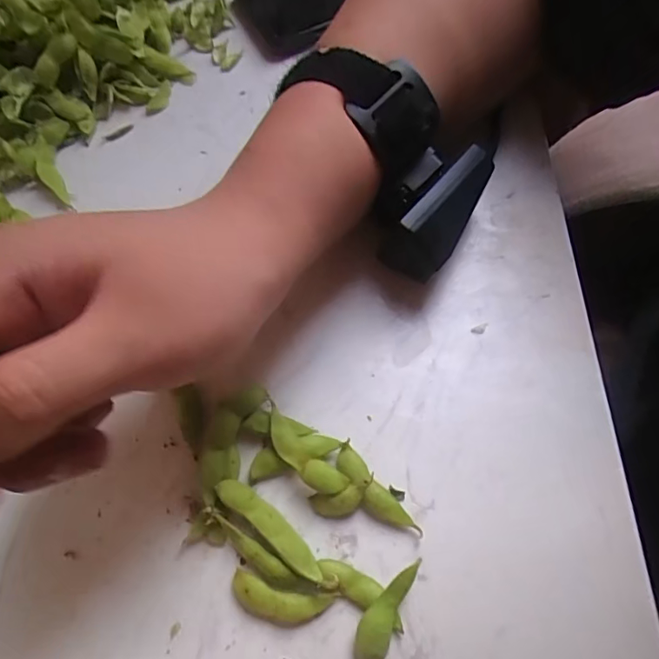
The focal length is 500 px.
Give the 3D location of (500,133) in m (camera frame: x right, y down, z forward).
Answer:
(0.095, -0.109, 0.280)

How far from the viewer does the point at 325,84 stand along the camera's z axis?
0.668ft

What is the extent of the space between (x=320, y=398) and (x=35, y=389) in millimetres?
134

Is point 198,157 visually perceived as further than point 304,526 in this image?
Yes

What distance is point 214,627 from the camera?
0.653 ft

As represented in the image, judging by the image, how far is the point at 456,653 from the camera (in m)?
0.192

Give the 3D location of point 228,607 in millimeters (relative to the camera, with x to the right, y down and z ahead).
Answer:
(-42, 114, 201)

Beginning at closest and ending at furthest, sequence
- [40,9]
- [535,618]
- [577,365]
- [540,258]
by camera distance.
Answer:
[535,618] < [577,365] < [540,258] < [40,9]

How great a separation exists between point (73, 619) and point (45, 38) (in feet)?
1.029

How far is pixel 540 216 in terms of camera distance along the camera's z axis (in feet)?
0.891

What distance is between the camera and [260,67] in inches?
12.74

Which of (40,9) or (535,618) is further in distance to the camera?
(40,9)

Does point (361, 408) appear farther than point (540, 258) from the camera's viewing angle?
No

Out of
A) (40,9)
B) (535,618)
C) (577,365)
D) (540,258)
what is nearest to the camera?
(535,618)

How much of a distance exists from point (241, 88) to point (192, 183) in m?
0.075

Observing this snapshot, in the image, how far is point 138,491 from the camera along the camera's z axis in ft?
0.723

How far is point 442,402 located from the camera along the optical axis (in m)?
0.233

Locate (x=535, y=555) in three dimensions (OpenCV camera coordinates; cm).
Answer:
(8.5, 9.3, 20.5)

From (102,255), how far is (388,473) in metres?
0.149

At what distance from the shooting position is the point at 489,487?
0.710ft

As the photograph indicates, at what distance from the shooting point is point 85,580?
208 mm

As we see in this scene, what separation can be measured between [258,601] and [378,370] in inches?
4.39

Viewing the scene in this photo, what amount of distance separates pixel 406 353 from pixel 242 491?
0.327ft
